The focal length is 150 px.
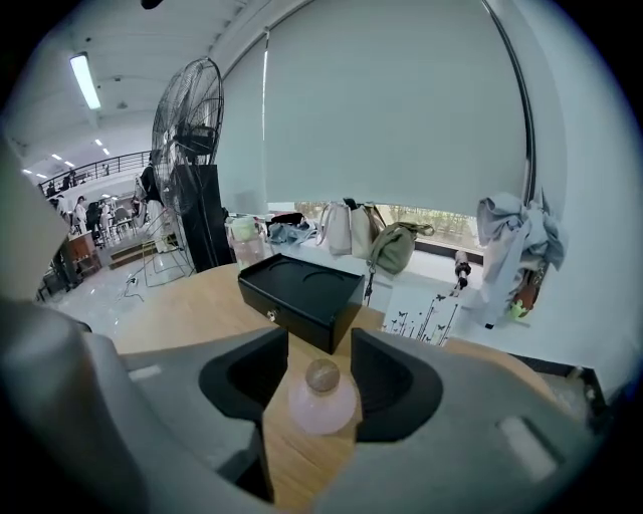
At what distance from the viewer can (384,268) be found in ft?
1.947

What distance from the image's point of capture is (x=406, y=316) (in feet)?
0.547

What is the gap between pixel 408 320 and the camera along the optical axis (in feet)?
0.544

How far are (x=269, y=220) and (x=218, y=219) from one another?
2.126ft

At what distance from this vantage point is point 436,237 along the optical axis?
75.2cm

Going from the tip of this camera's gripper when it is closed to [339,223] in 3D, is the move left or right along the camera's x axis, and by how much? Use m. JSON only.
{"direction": "right", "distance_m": 0.100}

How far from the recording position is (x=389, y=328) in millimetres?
178

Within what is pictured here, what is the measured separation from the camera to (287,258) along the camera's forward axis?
0.403 meters

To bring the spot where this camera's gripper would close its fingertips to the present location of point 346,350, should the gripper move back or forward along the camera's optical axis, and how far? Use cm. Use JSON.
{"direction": "forward", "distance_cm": 11.7}

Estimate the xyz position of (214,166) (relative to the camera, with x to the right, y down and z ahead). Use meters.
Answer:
(-0.963, -0.810, 1.114)

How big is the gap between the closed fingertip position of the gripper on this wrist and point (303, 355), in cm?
15.9

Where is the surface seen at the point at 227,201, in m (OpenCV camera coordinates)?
(-1.209, -0.698, 1.762)

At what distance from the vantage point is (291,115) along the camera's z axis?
0.851m

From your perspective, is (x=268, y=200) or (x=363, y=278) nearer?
(x=363, y=278)

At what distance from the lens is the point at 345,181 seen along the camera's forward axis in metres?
0.841

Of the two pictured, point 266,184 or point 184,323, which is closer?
point 184,323

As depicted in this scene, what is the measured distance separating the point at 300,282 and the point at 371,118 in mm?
891

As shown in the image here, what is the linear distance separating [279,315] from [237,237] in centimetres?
22.8

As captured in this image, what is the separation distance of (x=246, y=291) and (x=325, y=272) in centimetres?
17.7

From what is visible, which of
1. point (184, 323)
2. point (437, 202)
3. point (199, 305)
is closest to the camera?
point (184, 323)

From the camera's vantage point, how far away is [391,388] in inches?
2.08

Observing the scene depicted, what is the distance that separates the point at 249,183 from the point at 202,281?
128.1 centimetres

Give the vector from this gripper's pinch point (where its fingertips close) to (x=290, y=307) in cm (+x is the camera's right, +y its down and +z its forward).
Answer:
(-3.9, 3.3, 12.6)

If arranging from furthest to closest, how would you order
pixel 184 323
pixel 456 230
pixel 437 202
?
pixel 456 230, pixel 437 202, pixel 184 323

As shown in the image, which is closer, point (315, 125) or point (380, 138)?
point (380, 138)

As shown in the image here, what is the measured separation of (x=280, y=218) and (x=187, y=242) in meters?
0.930

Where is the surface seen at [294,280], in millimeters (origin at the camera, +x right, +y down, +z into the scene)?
(-51, 55, 308)
